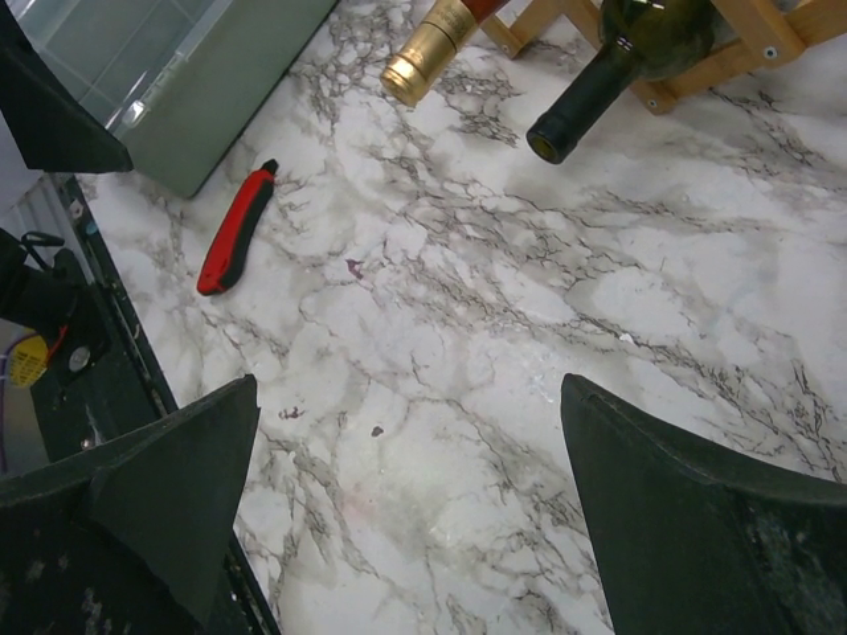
- If horizontal pixel positions are counted from the image's left edge, is the dark bottle at column 654, row 39's value larger or smaller than the gripper's?
(A) smaller
(B) larger
- (B)
- After a horizontal flip of the image, would the labelled bottle at column 451, row 20 sit on the left side of the dark bottle at column 654, row 39?
(A) yes
(B) no
- (B)
